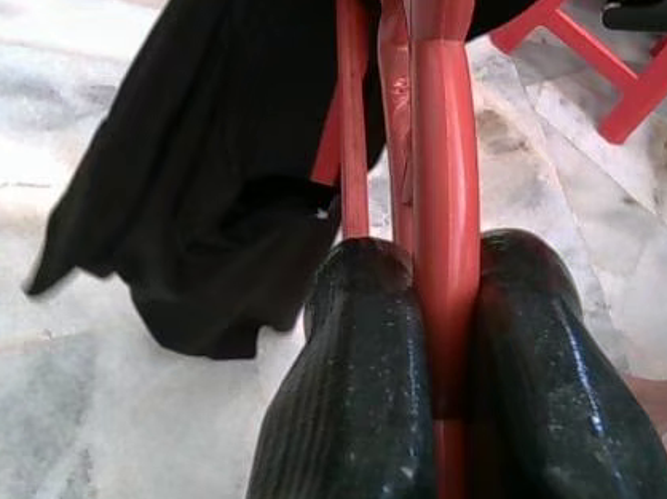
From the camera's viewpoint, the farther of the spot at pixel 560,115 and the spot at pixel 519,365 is the spot at pixel 560,115.
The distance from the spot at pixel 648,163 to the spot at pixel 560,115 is 21cm.
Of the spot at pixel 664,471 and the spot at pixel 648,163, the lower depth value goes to the spot at pixel 664,471.
